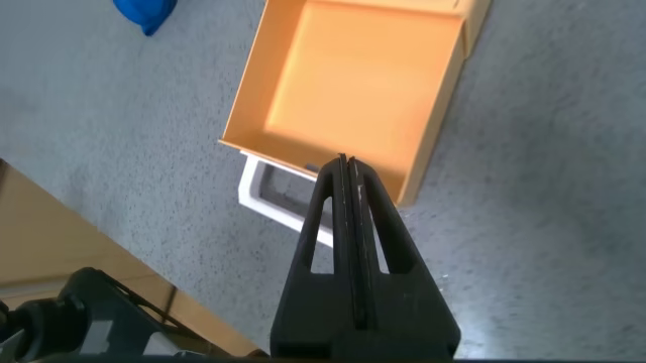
<question>Please report the distance between the lens and the point at (68, 93). Tell me briefly.</question>
<answer>Roughly 23.6 inches.</answer>
<question>Report the point-to-point distance between the point at (152, 194) and the point at (550, 171). Answer in a sentence.</question>
<answer>I'd say 18.6 inches.</answer>
<question>In this picture, how far from the camera is the point at (254, 117)? Tell me briefly.</question>
<answer>Maybe 14.3 inches.</answer>
<question>Estimate the camera's range to the point at (152, 194). Tell me briefly.</question>
<answer>Looks like 18.4 inches.</answer>
